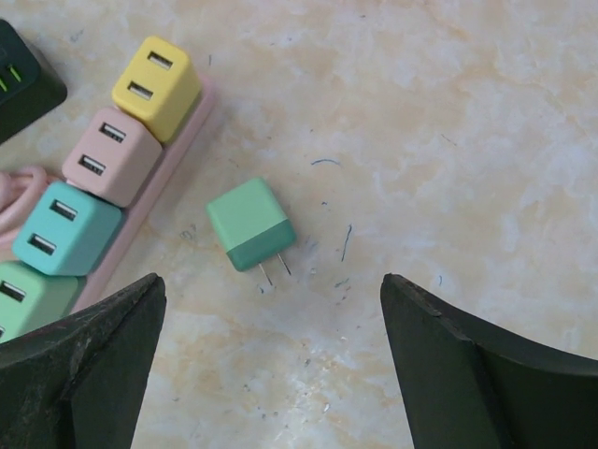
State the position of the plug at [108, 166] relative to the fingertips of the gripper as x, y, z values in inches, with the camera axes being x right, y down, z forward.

-3.1, -1.9, 1.5

